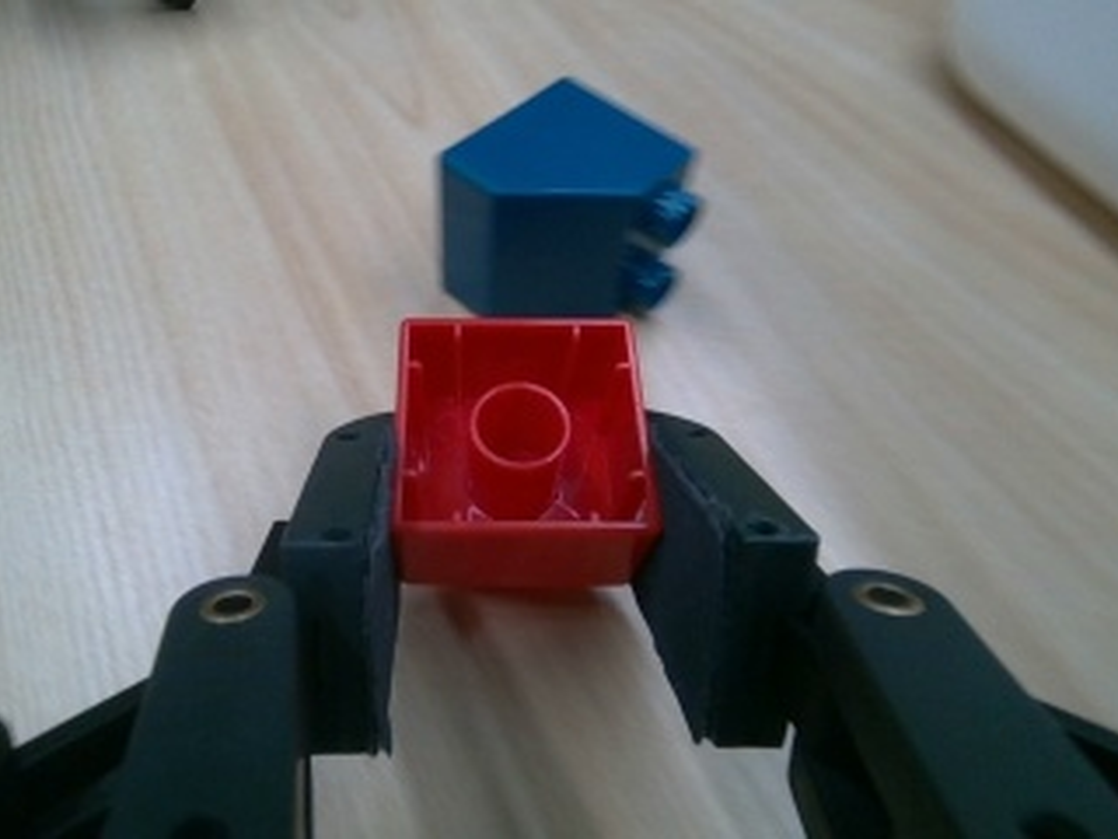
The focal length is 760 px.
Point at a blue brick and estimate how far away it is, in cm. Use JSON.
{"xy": [560, 197], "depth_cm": 11.7}
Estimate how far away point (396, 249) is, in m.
0.153
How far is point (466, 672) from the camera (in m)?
0.108
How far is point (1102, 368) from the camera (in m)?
0.136
